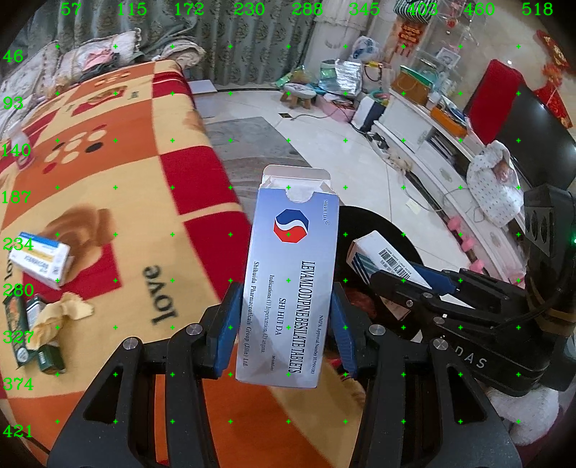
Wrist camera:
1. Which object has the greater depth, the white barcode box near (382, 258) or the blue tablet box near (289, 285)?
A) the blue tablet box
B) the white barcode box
B)
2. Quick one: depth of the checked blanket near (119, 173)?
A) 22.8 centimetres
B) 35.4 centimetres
A)
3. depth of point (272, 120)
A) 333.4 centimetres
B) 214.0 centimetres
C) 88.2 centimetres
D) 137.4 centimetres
D)
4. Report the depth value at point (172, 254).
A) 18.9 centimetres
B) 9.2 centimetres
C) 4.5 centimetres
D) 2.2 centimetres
A)
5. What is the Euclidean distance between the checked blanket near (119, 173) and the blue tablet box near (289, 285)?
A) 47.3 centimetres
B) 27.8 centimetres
B)
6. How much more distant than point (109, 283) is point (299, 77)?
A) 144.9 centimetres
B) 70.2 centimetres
A)
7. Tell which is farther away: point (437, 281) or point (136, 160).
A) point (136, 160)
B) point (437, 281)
A)
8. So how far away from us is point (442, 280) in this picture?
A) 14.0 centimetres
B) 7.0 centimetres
A)
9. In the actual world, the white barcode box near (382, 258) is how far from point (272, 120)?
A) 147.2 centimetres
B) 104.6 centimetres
A)
